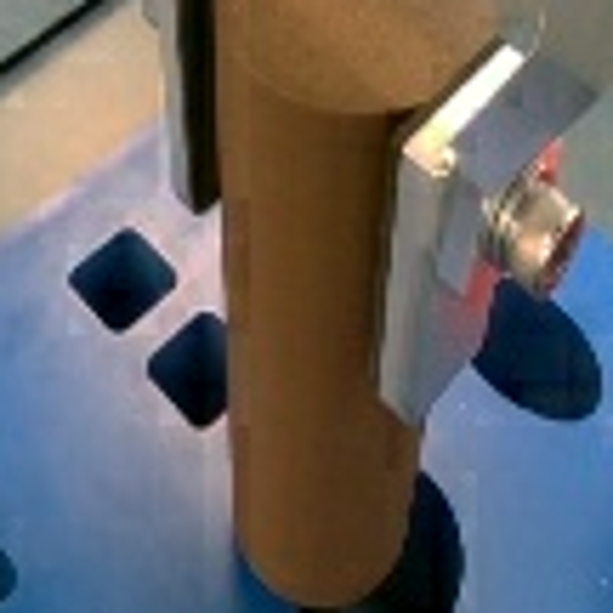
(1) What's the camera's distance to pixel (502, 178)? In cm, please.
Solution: Approx. 11.1 cm.
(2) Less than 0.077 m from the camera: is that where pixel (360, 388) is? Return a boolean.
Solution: False
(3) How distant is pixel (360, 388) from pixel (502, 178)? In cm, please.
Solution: Approx. 4.4 cm.
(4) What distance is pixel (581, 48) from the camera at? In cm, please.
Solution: Approx. 10.6 cm.
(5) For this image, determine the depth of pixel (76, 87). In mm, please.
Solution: Approx. 359 mm.
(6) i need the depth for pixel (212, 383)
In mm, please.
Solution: Approx. 248 mm.
